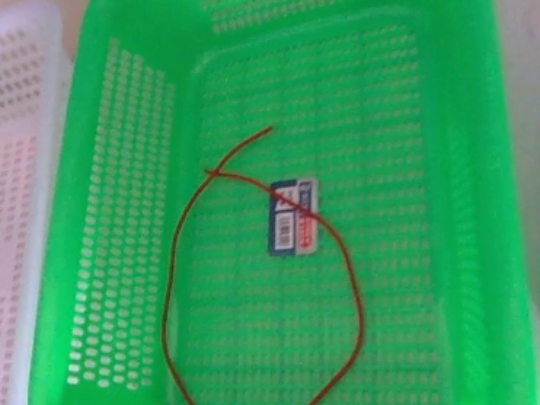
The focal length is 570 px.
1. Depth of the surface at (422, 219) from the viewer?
36.3 cm.
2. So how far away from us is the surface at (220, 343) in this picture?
38.7 cm.
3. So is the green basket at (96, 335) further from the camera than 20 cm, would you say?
Yes.
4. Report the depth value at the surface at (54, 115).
38.4 cm.
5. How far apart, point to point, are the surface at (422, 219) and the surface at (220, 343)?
15.7 cm.
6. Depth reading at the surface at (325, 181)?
39.9 cm.
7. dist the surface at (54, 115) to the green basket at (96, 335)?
15.0 cm.
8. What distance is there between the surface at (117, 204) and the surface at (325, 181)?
14.4 cm.
